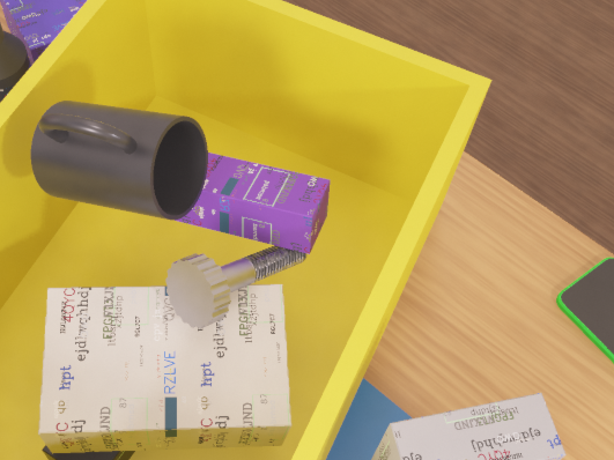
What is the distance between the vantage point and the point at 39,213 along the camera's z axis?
0.677 metres

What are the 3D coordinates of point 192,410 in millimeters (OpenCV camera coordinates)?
(-75, 118, 551)

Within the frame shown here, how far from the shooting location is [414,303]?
719mm

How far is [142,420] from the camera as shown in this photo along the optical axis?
54.4cm

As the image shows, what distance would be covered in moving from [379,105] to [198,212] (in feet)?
0.570

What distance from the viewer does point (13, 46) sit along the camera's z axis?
70.7 centimetres

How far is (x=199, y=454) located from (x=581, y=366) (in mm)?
316

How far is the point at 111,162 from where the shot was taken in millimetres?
530

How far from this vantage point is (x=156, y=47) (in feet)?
2.442

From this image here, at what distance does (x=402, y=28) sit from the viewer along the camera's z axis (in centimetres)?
209.0

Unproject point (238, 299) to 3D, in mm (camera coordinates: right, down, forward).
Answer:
(-48, 49, 589)

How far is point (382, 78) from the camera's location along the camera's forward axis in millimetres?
652

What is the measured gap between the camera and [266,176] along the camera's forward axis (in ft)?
2.024

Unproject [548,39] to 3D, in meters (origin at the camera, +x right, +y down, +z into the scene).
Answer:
(0.590, -0.466, 2.104)
